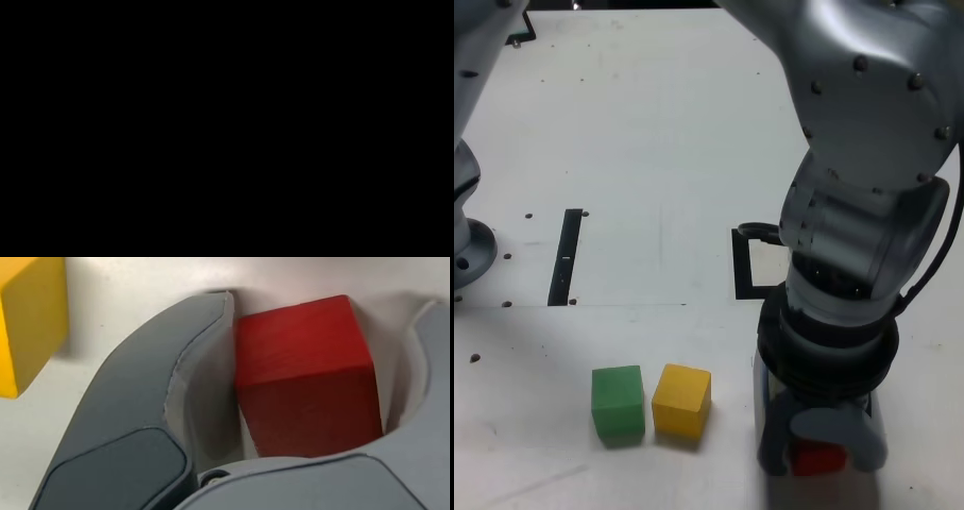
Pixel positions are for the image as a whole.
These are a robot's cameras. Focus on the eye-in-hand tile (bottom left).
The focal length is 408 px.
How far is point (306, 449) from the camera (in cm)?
12.6
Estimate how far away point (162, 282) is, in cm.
14.5
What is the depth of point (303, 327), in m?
0.13
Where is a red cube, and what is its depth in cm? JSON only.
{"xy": [306, 372], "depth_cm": 11.3}
